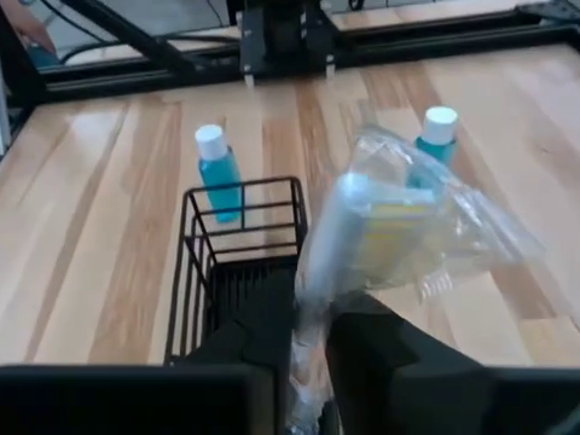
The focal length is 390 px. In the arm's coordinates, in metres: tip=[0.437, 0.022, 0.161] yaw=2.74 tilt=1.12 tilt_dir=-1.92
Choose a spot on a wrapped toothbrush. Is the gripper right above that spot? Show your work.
Wrapped toothbrush: at (366, 230)
Going straight down, the gripper lands: below the image
Error right in the image ≈ 0.014 m
Error up in the image ≈ -0.005 m, after correcting for the viewing angle (in raw pixels, the point is above the landing spot)
Image right, in the arm's axes = (cos(yaw), sin(yaw)) = (cos(2.74), sin(2.74)) = (-0.920, 0.391)
Image up, in the arm's axes = (-sin(yaw), cos(yaw)) = (-0.391, -0.920)
Move = error right * image right + error up * image up = 0.014 * (-0.920, 0.391) + (-0.005) * (-0.391, -0.920) = (-0.011, 0.010) m
New position = tip + move = (0.437, 0.022) + (-0.011, 0.010) = (0.426, 0.032) m
Distance to move = sqrt((-0.011)^2 + 0.010^2) = 0.015 m
Lined up (within 0.02 m)? 0.015 < 0.02, so yes
